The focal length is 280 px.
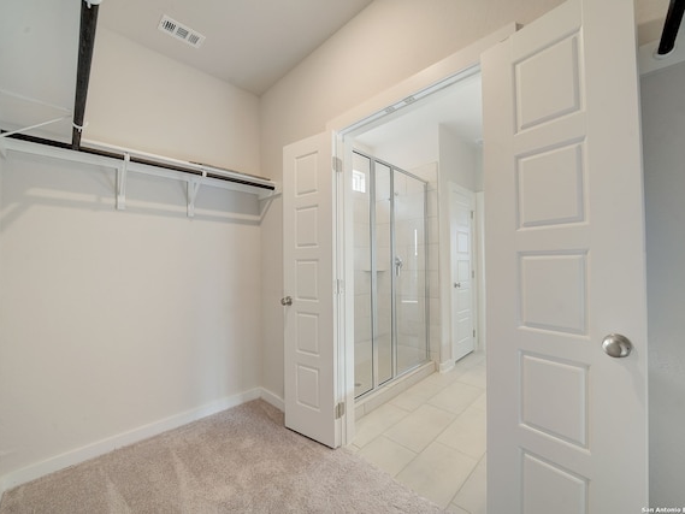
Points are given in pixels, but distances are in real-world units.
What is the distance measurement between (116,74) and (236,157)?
0.91 metres

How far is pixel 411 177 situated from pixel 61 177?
9.76 feet

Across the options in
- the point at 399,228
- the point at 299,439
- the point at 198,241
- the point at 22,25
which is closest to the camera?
the point at 22,25

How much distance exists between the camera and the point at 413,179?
332cm

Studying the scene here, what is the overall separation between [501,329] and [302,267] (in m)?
1.37

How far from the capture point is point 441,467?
5.50 ft

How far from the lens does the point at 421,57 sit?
1.48 meters

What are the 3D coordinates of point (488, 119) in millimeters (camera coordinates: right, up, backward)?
(612, 572, -1128)

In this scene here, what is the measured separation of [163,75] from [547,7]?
8.33 feet

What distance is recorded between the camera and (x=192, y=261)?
2.35 meters

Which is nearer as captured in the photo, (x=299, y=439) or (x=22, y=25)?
(x=22, y=25)

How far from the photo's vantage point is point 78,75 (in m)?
1.15

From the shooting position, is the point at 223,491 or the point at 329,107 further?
the point at 329,107

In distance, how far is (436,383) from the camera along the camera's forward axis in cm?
286

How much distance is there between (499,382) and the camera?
109cm

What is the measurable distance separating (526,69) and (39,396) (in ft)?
9.84

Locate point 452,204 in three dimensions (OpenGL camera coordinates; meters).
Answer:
(1.36, 0.65, -3.36)

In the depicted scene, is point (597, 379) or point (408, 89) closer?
point (597, 379)

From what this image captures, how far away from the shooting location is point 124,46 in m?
2.10

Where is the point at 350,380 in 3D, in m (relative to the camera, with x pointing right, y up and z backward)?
(0.07, -0.87, -1.97)

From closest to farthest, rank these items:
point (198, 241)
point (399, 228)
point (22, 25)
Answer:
point (22, 25), point (198, 241), point (399, 228)

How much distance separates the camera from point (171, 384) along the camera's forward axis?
2217 millimetres

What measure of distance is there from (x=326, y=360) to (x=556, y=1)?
7.02ft
